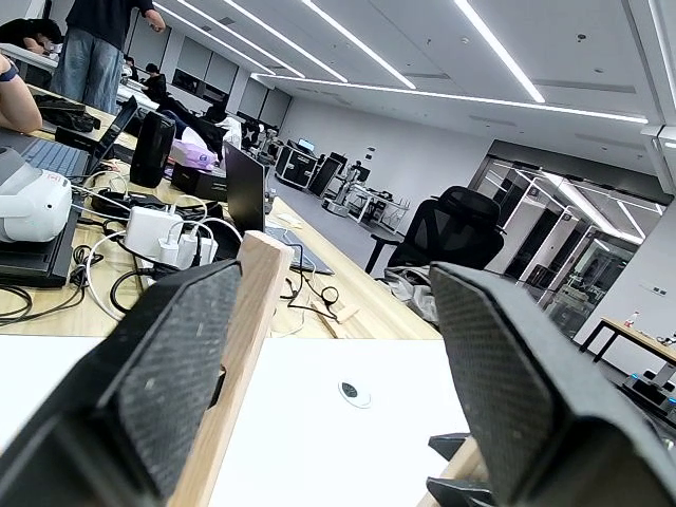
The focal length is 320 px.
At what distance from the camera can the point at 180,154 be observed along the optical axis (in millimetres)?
1043

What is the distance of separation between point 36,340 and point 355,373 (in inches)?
16.37

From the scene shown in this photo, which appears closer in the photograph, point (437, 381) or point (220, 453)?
point (220, 453)

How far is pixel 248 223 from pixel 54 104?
35.85 inches

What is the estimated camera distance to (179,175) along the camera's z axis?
1.061 meters

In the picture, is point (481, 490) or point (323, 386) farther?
point (323, 386)

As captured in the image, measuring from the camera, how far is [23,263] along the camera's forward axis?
0.401m

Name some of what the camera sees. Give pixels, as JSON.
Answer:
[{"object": "leg", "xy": [228, 391]}]

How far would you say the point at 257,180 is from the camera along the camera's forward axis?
2.497 ft

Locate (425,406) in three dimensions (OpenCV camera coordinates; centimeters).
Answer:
(15.2, 24.6, 54.5)

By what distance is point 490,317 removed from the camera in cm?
6.6

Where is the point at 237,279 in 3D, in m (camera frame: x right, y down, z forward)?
(-0.030, 0.005, 0.097)

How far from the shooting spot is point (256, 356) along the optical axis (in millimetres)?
147

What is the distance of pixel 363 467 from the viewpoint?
376mm

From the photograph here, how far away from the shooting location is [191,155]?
105.1 centimetres

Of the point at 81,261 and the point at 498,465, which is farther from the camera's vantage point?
the point at 81,261

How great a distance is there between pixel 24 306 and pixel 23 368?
11.0 cm

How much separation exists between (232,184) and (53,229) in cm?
55.8
